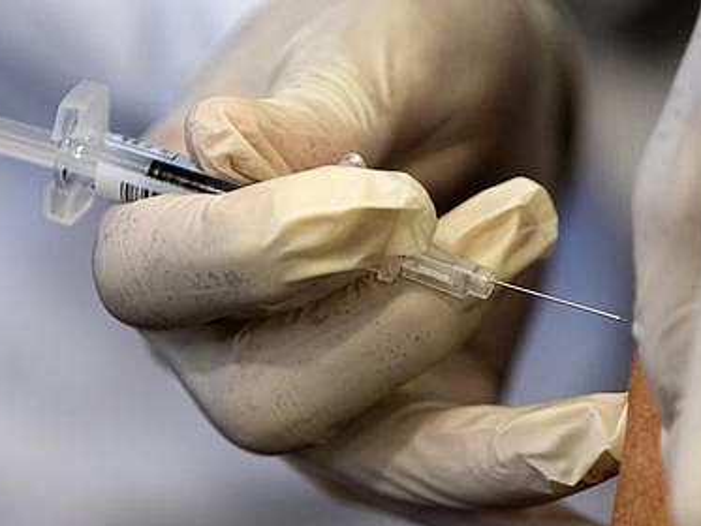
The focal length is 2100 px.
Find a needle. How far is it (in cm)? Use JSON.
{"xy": [560, 301], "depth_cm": 35.0}
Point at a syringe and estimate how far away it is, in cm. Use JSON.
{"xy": [151, 171], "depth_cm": 36.4}
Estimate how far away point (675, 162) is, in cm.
26.5
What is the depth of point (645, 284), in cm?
27.4
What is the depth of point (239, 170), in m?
0.355
